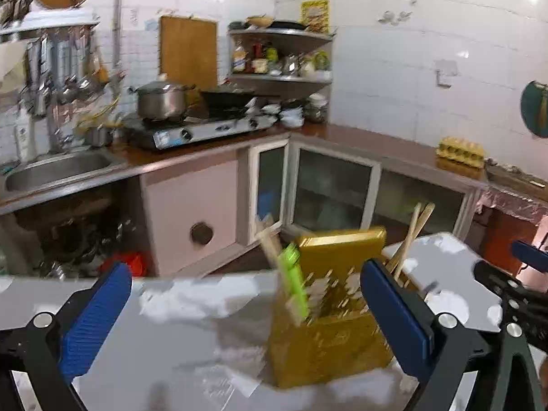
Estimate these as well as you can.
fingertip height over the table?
approx. 231 mm
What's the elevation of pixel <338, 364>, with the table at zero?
approx. 42 mm
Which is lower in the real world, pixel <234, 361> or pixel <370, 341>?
pixel <234, 361>
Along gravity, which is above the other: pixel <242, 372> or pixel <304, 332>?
pixel <304, 332>
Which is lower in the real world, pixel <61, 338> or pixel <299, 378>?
pixel <299, 378>
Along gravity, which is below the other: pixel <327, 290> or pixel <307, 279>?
pixel <327, 290>
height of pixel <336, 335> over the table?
approx. 101 mm
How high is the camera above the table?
approx. 316 mm
